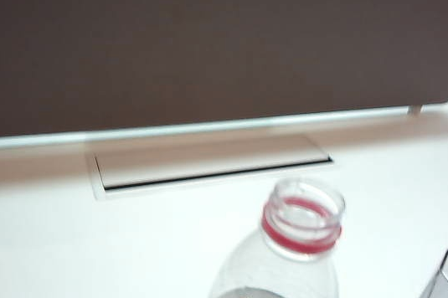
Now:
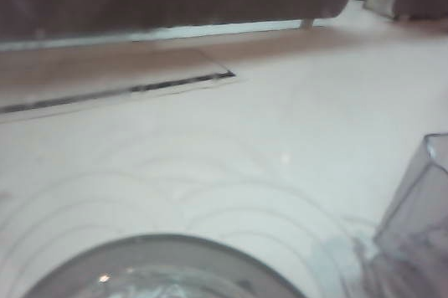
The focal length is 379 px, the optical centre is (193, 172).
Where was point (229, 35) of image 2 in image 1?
[336, 121]
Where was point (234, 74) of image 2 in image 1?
[333, 161]
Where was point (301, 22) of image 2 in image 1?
[407, 109]
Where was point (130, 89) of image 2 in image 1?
[248, 169]
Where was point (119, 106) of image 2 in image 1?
[239, 184]
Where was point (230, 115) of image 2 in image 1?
[324, 198]
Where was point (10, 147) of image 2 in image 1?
[169, 209]
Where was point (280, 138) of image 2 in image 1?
[362, 224]
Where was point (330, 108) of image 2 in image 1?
[416, 200]
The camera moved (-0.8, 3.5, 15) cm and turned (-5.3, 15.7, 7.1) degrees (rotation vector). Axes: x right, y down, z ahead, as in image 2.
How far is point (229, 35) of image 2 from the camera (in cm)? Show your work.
Match in image 1: (336, 121)
Lens distortion: small
Without the rotation = (336, 121) rotated by (5.3, -15.7, -7.1) degrees = (219, 78)
Disparity in y = 78 - 35 = 43 px
Pixels from centre = 78 - 172 = -94 px
Depth = (focal length * move down - pixels from centre * move ahead) / disparity = (379 * 3.5 - (-94) * 15) / 43 = (1326.5 - (-1410)) / 43 = 2736.5 / 43 = 63.6 cm
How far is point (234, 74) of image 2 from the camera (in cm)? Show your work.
Match in image 1: (333, 161)
Lens distortion: small
Without the rotation = (333, 161) rotated by (5.3, -15.7, -7.1) degrees = (220, 117)
Disparity in y = 117 - 74 = 43 px
Pixels from centre = 117 - 172 = -55 px
Depth = (focal length * move down - pixels from centre * move ahead) / disparity = (379 * 3.5 - (-55) * 15) / 43 = (1326.5 - (-825)) / 43 = 2151.5 / 43 = 50.0 cm
